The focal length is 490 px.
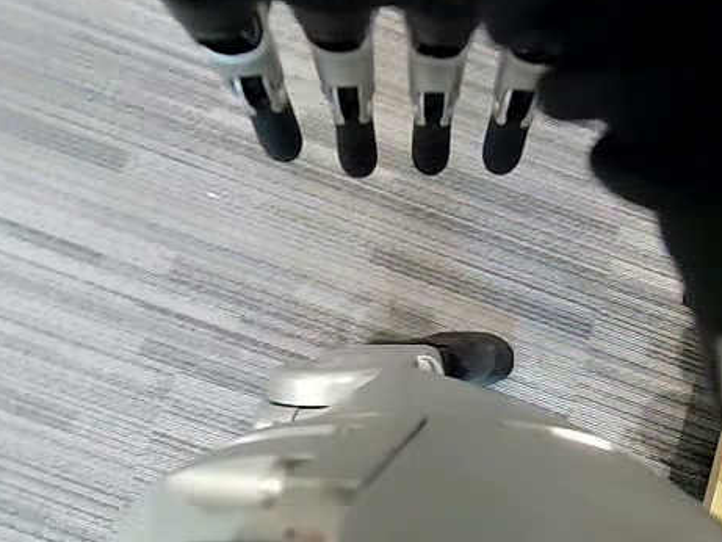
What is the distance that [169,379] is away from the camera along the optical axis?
0.60 m

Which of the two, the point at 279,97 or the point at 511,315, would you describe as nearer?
the point at 279,97

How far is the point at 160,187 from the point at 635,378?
0.62m

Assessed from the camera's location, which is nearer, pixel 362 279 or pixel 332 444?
pixel 332 444

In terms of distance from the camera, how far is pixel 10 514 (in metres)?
0.59

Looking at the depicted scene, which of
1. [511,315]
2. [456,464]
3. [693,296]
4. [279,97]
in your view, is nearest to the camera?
[693,296]

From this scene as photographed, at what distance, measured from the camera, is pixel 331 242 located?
1.995 ft

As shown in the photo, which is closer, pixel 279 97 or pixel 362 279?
pixel 279 97

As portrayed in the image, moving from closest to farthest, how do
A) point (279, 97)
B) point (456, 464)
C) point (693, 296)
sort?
1. point (693, 296)
2. point (456, 464)
3. point (279, 97)

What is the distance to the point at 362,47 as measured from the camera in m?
0.16

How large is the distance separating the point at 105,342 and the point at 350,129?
21.02 inches

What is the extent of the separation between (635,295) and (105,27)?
73.5 centimetres

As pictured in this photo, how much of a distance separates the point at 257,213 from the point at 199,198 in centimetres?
7.2

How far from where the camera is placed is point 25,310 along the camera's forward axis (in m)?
0.62

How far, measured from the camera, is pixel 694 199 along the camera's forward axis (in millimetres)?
56

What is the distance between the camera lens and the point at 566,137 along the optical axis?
0.62 metres

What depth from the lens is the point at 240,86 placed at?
150 millimetres

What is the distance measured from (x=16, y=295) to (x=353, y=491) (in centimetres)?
67.7

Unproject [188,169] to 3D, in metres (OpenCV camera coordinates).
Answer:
(-0.207, -0.121, 0.632)

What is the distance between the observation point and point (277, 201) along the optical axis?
2.034ft

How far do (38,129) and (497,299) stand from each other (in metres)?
0.59

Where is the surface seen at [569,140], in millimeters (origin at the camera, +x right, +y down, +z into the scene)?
(264, -165, 615)

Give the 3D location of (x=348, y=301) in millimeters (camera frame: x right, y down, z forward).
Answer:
(-14, 38, 595)
